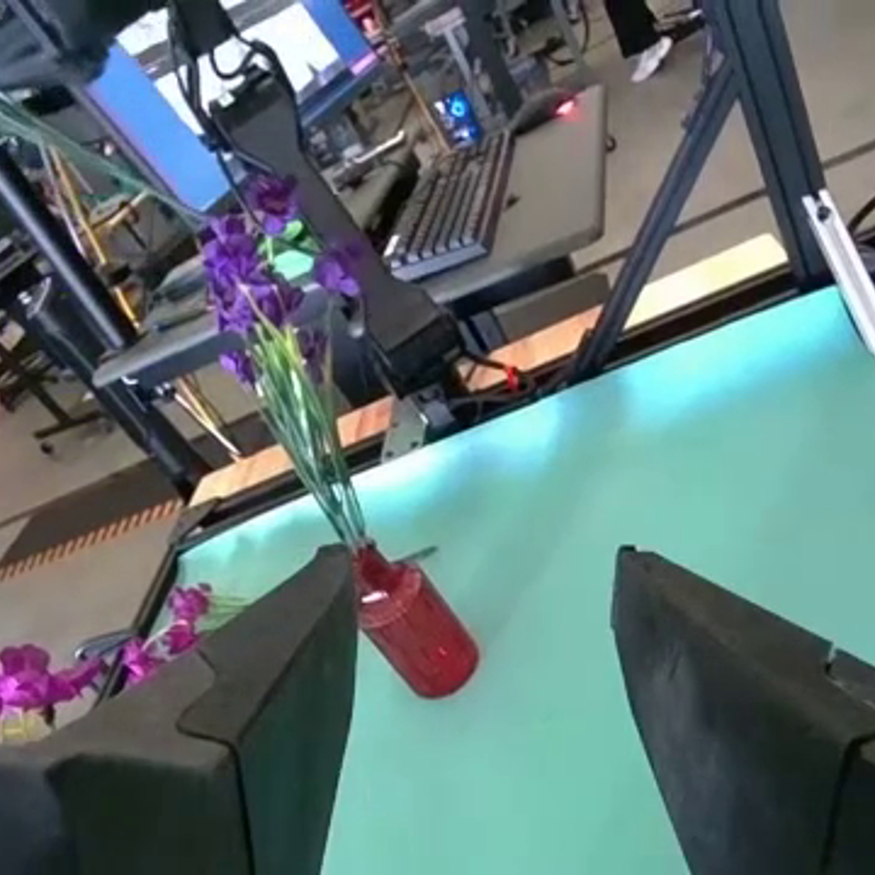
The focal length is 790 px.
**is the unlabelled red vase over 0.03 m wide
(Y/N)**
Y

**I'd like the distance from the camera to the metal bracket at (861,295). Answer in m. No need to be exact.**
0.60 m

